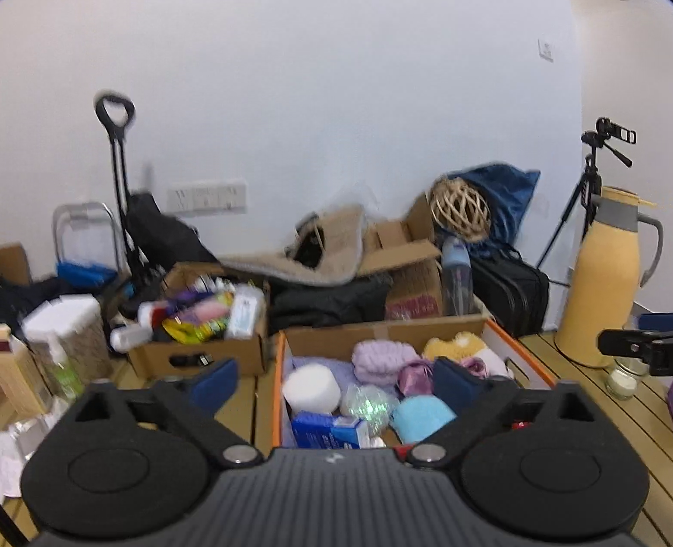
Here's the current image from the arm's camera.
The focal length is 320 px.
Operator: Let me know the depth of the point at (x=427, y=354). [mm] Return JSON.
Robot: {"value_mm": 423}
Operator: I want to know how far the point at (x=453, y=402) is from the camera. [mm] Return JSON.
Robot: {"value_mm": 115}
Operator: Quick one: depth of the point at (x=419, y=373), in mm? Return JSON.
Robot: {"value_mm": 364}
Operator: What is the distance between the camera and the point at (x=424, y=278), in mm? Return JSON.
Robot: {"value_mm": 661}
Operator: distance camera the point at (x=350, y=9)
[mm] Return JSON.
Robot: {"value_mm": 764}
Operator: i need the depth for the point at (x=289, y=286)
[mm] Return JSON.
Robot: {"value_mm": 585}
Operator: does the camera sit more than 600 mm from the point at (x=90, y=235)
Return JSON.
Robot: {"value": true}
